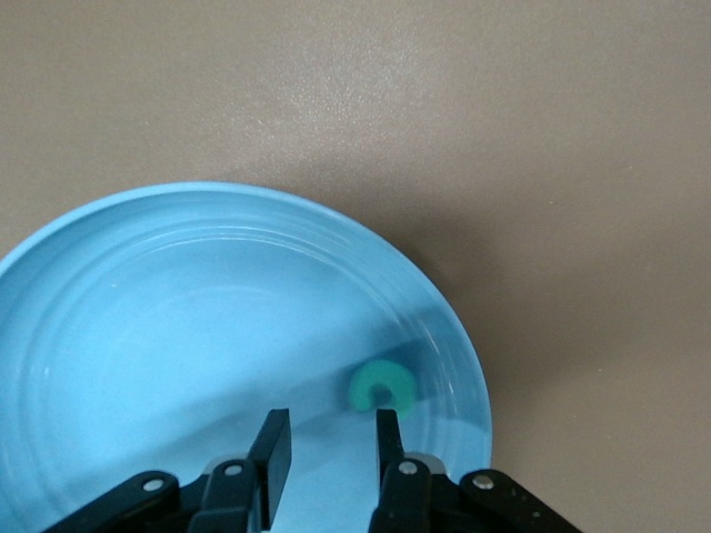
Q1. how far away is point (x=421, y=308) from the camera in this shot
[m]
A1. approximately 0.154 m

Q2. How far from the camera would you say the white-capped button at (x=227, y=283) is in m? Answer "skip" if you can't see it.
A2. skip

Q3. Locate a blue plate and estimate the distance from the camera (m). Answer "skip" if you can't see it.
A3. (x=168, y=311), 0.166 m

